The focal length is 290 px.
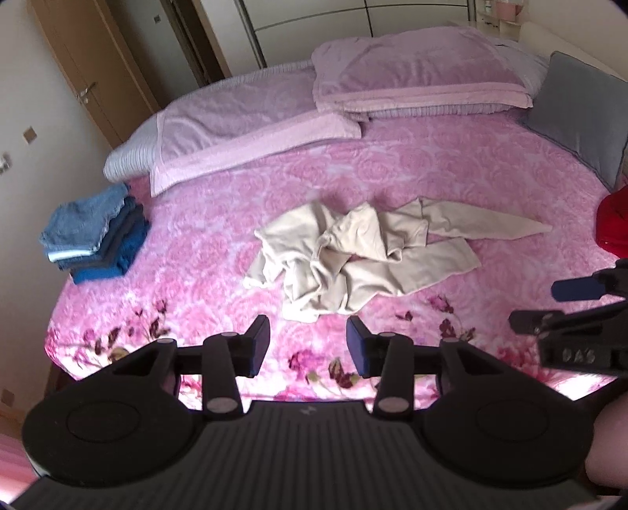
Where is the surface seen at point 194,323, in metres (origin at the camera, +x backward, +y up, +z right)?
(-0.569, -0.149, -0.244)

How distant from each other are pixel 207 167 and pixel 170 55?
1.601 meters

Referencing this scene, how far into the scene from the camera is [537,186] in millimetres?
572

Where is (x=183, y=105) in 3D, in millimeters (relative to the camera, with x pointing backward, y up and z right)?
(-939, 563, -485)

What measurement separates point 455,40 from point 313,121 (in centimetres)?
59.9

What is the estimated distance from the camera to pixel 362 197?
2.255 ft

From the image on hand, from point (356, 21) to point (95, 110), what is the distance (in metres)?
1.762

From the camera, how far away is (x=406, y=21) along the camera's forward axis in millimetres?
1435

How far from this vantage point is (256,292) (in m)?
0.584

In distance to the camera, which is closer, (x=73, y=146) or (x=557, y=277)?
(x=557, y=277)

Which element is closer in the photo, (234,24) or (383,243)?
(383,243)

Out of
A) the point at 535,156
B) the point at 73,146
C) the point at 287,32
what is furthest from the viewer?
the point at 287,32

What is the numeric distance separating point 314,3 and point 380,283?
195.1cm

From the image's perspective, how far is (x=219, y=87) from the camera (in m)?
0.984

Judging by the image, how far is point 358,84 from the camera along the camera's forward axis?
75.1cm

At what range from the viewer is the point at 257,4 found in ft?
4.596

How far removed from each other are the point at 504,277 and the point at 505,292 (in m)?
0.034

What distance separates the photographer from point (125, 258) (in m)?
0.713

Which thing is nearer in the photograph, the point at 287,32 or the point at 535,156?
the point at 535,156

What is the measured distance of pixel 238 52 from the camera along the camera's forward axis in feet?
5.132

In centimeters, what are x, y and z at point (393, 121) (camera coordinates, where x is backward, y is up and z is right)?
(-82.5, 41.2, 25.9)

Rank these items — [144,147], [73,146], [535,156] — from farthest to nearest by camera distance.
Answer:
[73,146]
[144,147]
[535,156]

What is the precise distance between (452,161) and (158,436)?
814 millimetres
